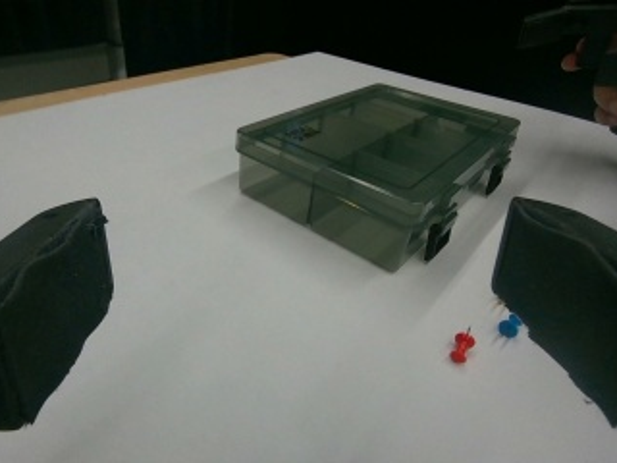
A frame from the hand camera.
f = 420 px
Subtracting the depth of the surface at (361, 188) from that of the surface at (27, 107) gives 18.6 cm.
Measured from the camera, the surface at (72, 155) is 31.6 cm away.
The surface at (151, 332) is at a depth of 18.8 cm.
The distance from the surface at (27, 107) to the surface at (78, 386) is 38.5 cm.
